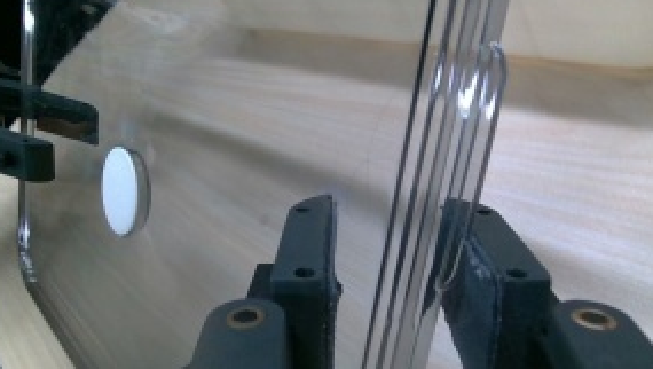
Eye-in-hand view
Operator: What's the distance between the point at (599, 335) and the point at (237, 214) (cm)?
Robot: approx 20.6 centimeters
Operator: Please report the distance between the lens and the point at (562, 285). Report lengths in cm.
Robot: Approximately 14.9 centimeters.
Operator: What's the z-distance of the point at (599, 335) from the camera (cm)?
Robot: The point at (599, 335) sits about 6.4 centimeters away.
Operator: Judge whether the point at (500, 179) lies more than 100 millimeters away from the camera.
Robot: yep
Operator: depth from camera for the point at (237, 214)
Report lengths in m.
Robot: About 0.253 meters.
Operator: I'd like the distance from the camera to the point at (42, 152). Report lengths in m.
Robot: 0.258 meters or so.
